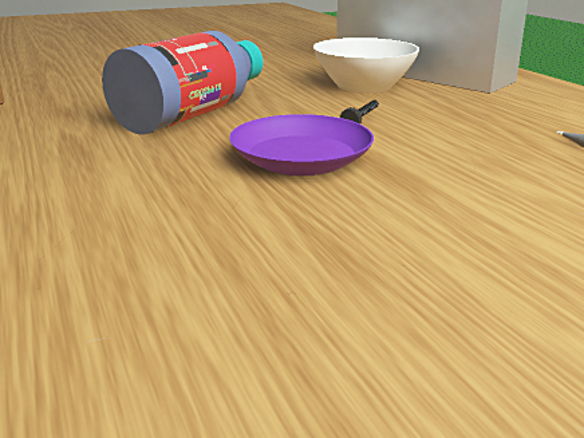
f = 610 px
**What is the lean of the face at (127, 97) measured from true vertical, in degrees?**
0

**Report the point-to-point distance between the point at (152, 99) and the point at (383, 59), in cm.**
17.9

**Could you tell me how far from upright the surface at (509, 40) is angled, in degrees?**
0

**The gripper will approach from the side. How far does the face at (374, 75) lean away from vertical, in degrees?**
34

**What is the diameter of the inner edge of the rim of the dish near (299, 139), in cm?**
8.0

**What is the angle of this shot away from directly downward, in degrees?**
63

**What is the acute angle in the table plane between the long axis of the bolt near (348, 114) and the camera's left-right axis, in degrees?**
61

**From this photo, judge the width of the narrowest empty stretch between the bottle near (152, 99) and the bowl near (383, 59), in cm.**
4.6

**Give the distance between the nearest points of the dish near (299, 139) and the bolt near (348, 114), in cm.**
1.9

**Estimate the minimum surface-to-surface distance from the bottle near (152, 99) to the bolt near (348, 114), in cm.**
7.7

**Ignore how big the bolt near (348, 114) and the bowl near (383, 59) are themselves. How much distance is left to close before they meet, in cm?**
3.9

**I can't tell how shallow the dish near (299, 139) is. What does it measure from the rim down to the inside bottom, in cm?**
1.1

